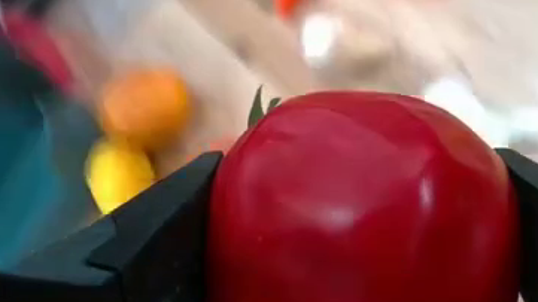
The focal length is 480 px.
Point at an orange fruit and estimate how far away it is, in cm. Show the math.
Location: (145, 97)
Opposite edges: (100, 109), (192, 109)
Span in pixels = 192 - 100 = 92 px
Real span: about 7.3 cm
Depth = focal length * real span / span in pixels = 480 * 7.3 / 92 = 38.1 cm
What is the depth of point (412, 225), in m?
0.071
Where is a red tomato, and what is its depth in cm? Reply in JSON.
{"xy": [362, 244], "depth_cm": 7.1}
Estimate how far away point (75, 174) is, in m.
0.407
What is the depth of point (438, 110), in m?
0.093
